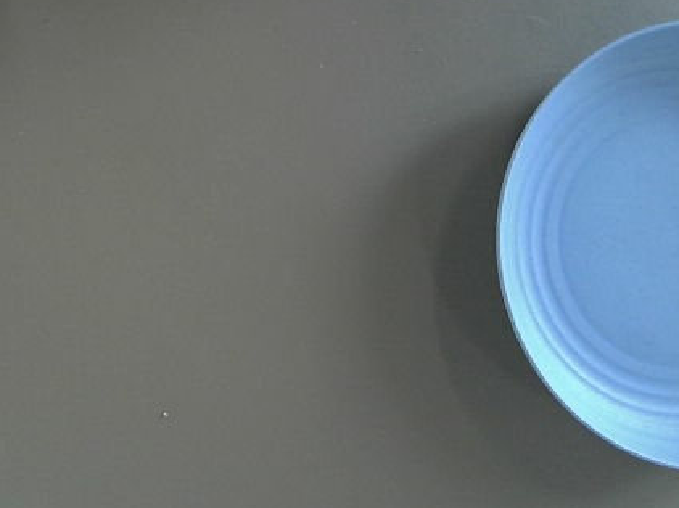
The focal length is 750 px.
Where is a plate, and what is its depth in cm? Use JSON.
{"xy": [641, 253], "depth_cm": 39.1}
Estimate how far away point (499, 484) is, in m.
0.383
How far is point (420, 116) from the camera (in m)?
0.392
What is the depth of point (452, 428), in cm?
38.3
